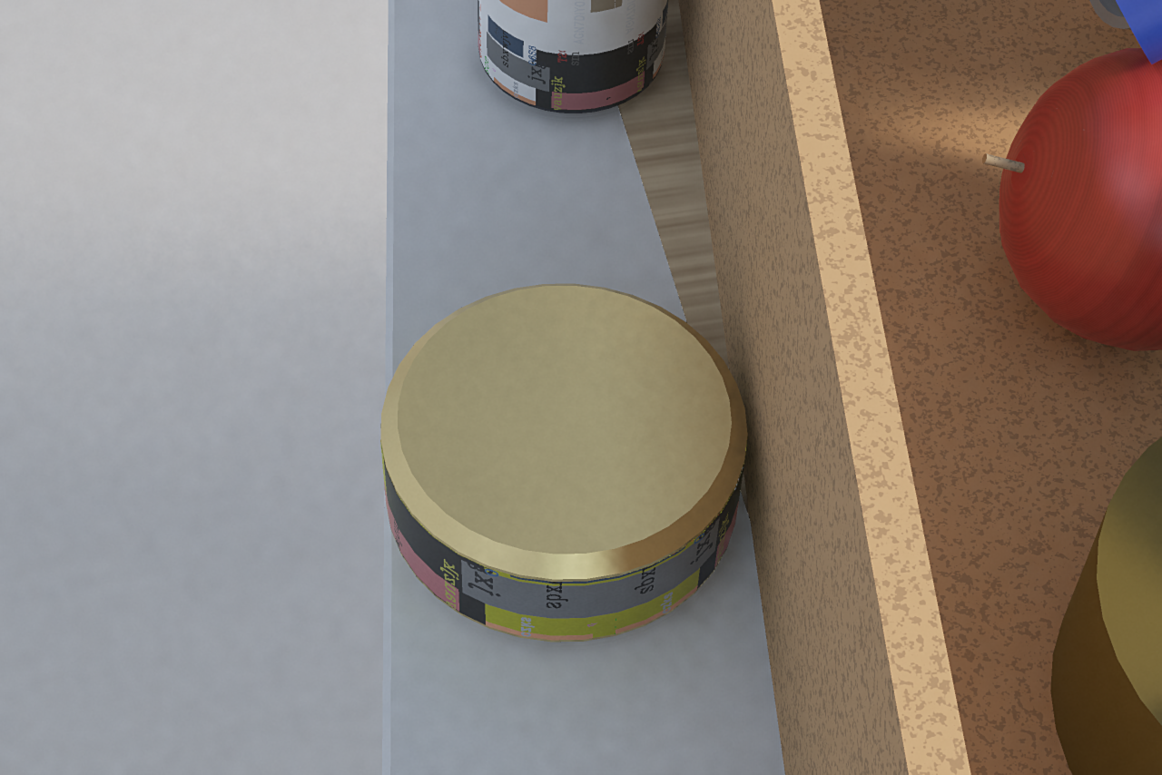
1. Not the length, the width: how wide is the can at (563, 461) (millimeters)? No need to be exact.
82
2. Estimate how far from the lens the can at (563, 461) is. (Unit: millimeters) No need to be exact.
480
